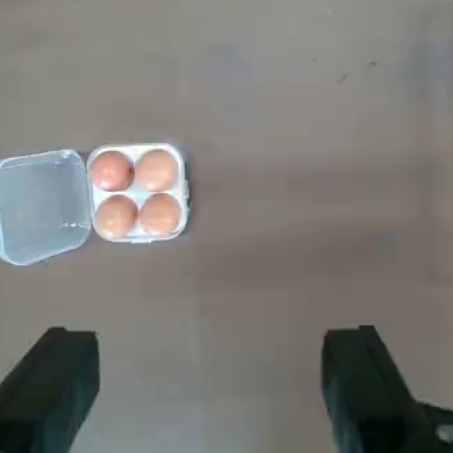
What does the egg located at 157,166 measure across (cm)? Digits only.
4.4

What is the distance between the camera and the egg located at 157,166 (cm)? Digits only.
53.7

